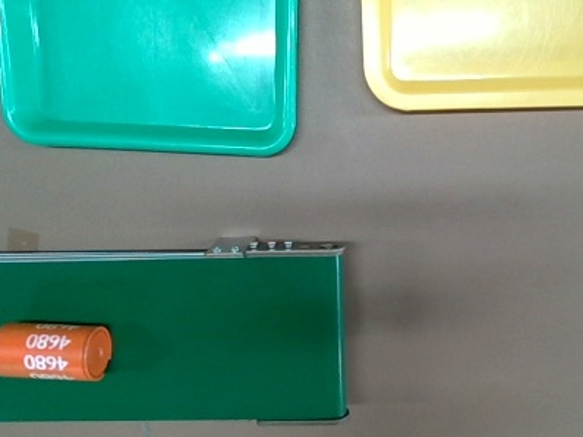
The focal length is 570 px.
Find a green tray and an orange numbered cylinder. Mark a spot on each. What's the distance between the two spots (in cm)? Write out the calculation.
Green tray: pixel (145, 19), depth ≈ 48.7 cm
Orange numbered cylinder: pixel (41, 352), depth ≈ 45.6 cm
Offset in the image plane ≈ 29.2 cm
Depth offset = 48.7 − 45.6 = 3.1 cm
Straight-line distance = √(offset in the image plane² + depth offset²) = √(29.2² + 3.1²) = 29.4 cm
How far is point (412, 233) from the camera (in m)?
0.531
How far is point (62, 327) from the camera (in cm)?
47.1
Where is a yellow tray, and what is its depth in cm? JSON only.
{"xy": [500, 8], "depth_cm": 48.1}
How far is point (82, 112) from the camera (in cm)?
50.6
